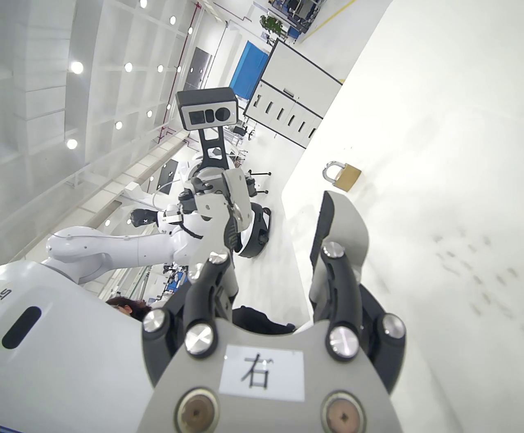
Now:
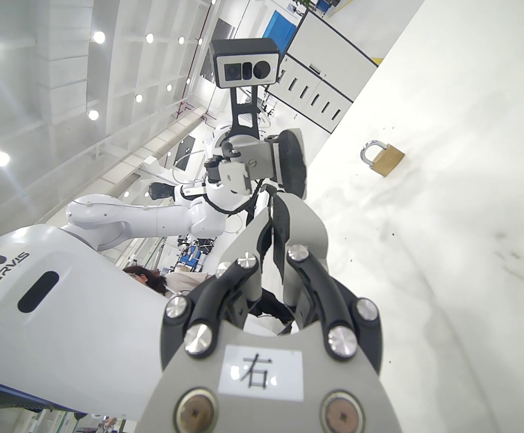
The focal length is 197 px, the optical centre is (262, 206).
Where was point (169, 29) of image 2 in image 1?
[148, 58]
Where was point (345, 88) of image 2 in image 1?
[317, 109]
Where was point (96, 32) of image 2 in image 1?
[74, 63]
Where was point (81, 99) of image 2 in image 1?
[59, 129]
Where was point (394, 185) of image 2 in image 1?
[354, 199]
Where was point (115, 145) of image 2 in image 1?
[94, 173]
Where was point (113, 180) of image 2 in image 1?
[93, 209]
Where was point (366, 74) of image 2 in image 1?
[332, 95]
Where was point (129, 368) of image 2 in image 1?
[116, 400]
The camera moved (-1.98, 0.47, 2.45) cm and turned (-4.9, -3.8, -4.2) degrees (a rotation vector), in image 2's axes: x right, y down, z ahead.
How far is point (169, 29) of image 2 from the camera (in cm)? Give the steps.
Match in image 1: (148, 58)
Lens distortion: too large to triangulate
Estimated depth ≈ 399.4 cm
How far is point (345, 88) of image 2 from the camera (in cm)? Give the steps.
Match in image 1: (317, 109)
Lens distortion: small
Corrected for the turn = (317, 109) rotated by (4.9, 3.8, 4.2) degrees = (343, 90)
Shift in x = 343 - 345 = -2 px, too small to triangulate
Estimated depth ≈ 177.3 cm
